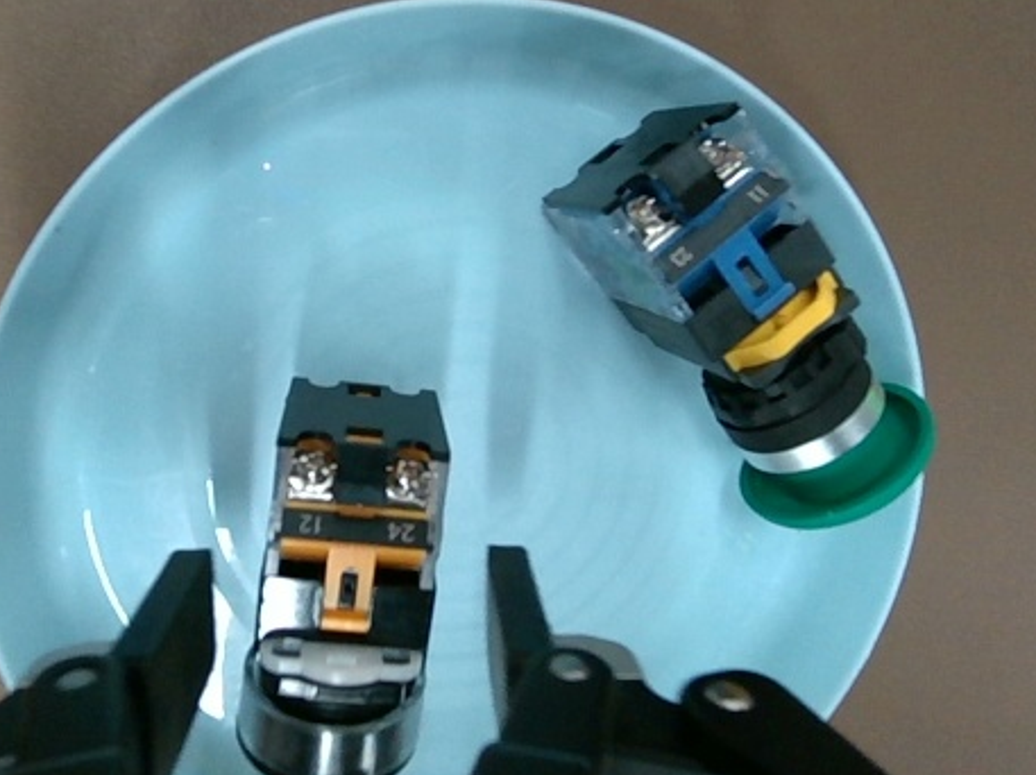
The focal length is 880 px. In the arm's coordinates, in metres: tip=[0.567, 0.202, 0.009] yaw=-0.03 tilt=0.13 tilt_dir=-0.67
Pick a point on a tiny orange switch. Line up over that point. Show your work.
Tiny orange switch: pixel (352, 558)
Going straight down, the gripper lands at: (350, 593)
Offset right in the picture ≈ -0.001 m
Offset up in the picture ≈ 0.020 m
Picture right, in the arm's axes = (cos(yaw), sin(yaw)) = (cos(-0.03), sin(-0.03)) = (1.000, -0.030)
Picture up, in the arm's axes = (-sin(yaw), cos(yaw)) = (0.030, 1.000)
Move = offset right × picture right + offset up × picture up = -0.001 × (1.000, -0.030) + 0.020 × (0.030, 1.000) = (0.000, 0.020) m
Goal = tip + move = (0.567, 0.202) + (0.000, 0.020) = (0.567, 0.222) m
Length of the move = √(0.000² + 0.020²) = 0.02000 m
Lined up already (within 0.02 m)? 0.02000 ≥ 0.02, so no
